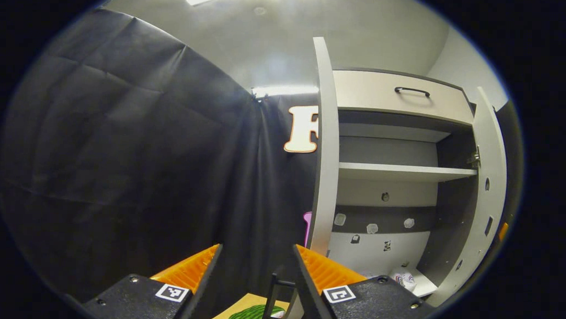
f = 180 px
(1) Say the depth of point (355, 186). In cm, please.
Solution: Somewhere near 62.1 cm.
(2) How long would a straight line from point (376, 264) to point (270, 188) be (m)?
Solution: I'd say 0.744 m.
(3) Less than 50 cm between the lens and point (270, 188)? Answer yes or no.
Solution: No
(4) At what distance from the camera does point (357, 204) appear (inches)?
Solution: Roughly 23.7 in.
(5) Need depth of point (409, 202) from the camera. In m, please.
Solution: About 0.554 m.
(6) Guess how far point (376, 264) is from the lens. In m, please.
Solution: Roughly 0.512 m.
